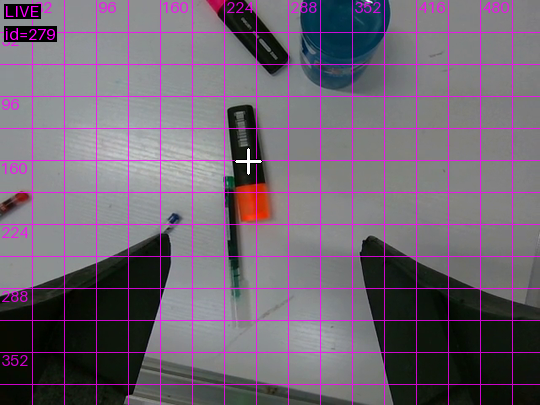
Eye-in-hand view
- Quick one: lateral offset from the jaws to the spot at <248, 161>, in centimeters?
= left: 2.1
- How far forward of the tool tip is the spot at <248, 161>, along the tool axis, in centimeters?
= 13.5
